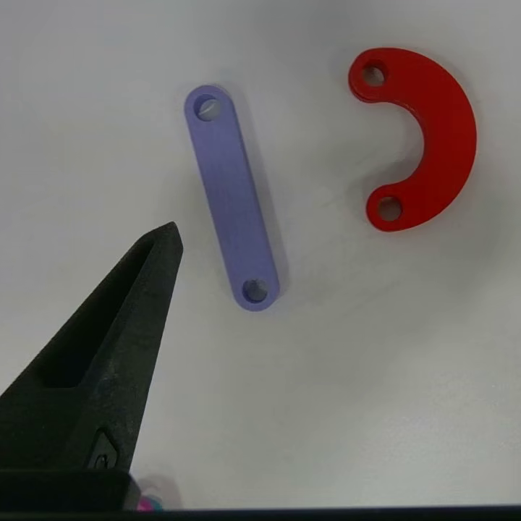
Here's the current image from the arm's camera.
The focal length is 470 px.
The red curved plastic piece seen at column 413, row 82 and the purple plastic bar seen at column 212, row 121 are 77 mm apart.
